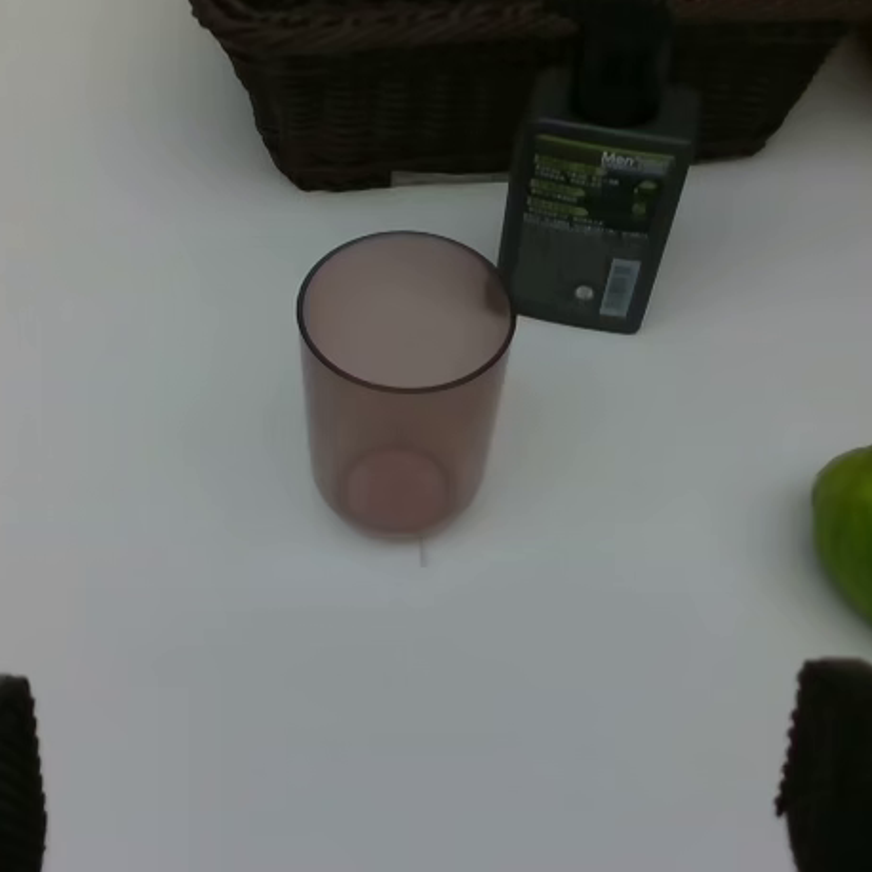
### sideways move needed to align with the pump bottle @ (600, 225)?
About 3.2 in right.

